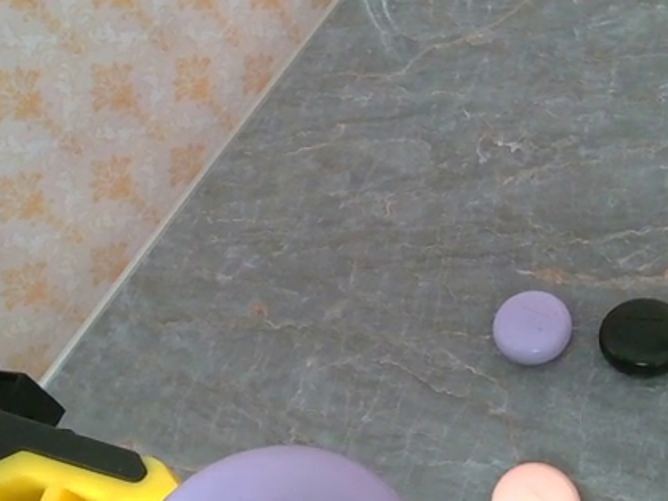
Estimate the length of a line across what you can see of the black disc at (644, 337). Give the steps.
Real size ~ 4.7 cm
Opposite edges: (644, 298), (644, 375)
Size in the image = 375 - 298 = 77 px
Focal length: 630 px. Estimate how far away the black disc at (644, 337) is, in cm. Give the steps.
Distance from the camera = focal length * real size / size in the image = 630 * 4.7 / 77 = 38.5 cm
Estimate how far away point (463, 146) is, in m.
0.517
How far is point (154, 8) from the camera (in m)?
0.636
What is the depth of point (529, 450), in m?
0.380
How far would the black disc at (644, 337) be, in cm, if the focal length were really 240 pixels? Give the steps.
Distance from the camera = focal length * real size / size in the image = 240 * 4.7 / 77 = 14.6 cm
